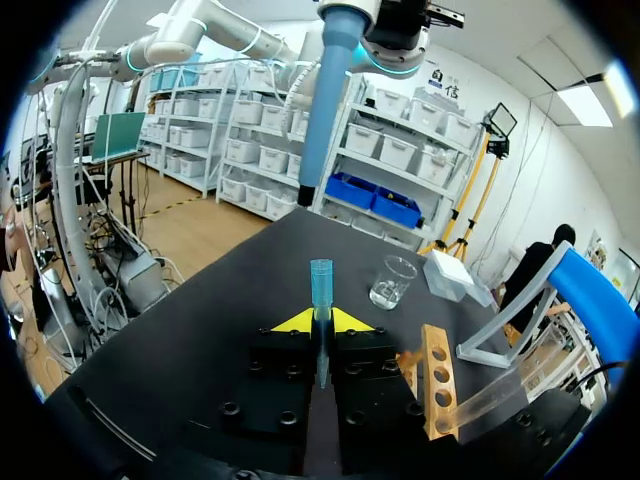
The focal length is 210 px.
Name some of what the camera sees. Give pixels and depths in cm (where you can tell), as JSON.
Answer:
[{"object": "pipette shaft", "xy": [324, 111]}, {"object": "rack", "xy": [436, 384], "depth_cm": 14.3}, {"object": "clear test tube", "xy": [500, 396]}]

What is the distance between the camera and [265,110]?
1.75 meters

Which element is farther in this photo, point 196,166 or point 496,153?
point 196,166

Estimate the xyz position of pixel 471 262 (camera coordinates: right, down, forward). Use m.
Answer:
(1.784, 0.342, 2.094)

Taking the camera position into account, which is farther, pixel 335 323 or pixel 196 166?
pixel 196 166

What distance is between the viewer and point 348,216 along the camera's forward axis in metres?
2.10

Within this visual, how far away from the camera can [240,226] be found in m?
1.96

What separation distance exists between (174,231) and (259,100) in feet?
5.95

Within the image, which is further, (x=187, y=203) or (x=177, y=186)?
(x=177, y=186)

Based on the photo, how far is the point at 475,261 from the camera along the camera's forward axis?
2.07 meters

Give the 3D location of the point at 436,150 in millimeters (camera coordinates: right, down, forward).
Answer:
(893, -667, 1417)

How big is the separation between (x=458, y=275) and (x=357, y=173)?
1957 millimetres

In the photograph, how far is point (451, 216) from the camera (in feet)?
5.13

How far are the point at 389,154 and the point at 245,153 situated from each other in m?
1.40

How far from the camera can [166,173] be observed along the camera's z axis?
244.0 cm

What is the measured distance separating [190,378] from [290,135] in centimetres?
194.7

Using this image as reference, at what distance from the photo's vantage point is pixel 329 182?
180.0 centimetres

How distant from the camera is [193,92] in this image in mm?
2146
